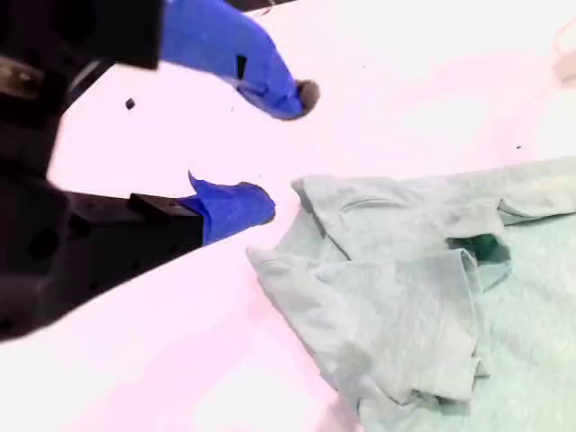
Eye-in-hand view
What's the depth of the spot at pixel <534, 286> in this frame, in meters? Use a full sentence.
From the lens, the spot at pixel <534, 286> is about 0.155 meters away.
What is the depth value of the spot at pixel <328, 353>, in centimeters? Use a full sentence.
The spot at pixel <328, 353> appears at a camera distance of 18.2 centimeters.
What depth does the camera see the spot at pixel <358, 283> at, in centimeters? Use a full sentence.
Along the camera's viewing axis, the spot at pixel <358, 283> is 19.7 centimeters out.
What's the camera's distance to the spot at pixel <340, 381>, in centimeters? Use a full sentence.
In camera coordinates, the spot at pixel <340, 381> has a depth of 17.4 centimeters.
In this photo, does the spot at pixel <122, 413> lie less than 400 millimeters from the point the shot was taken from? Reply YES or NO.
YES
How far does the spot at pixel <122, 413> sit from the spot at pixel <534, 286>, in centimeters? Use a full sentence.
The vector from the spot at pixel <534, 286> to the spot at pixel <122, 413> has a length of 27.7 centimeters.
